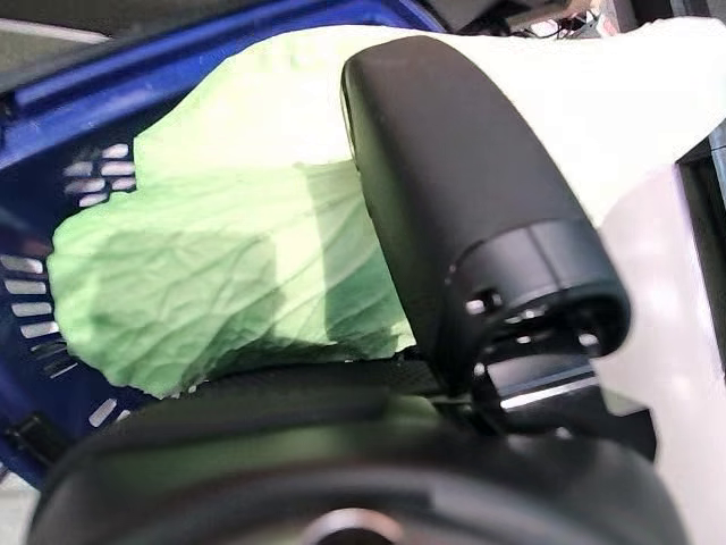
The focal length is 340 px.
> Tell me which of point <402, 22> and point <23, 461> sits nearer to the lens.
I'd say point <23, 461>.
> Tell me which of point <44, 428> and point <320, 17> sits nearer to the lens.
I'd say point <44, 428>.
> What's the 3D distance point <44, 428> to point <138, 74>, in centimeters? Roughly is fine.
Around 23 cm.
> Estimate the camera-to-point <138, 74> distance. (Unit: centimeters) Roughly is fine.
Estimated at 24 cm.
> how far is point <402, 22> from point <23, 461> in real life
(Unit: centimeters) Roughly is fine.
Close to 42 cm.
